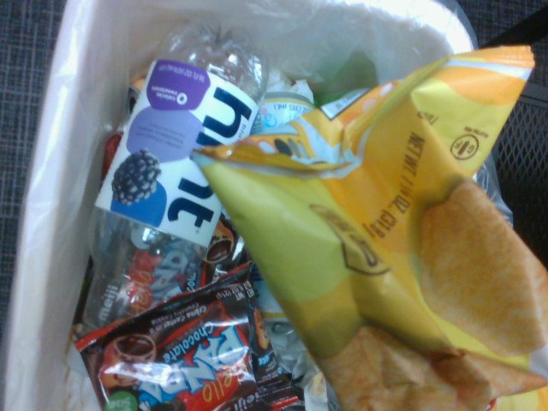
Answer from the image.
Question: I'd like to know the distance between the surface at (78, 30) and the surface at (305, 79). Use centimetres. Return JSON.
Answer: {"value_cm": 17.8}

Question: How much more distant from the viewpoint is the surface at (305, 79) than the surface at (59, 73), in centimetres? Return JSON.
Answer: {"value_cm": 13.5}

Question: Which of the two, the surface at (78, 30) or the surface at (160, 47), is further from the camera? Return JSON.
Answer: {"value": "surface at (160, 47)"}

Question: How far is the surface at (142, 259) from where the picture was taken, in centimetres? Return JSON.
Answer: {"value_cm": 33.2}

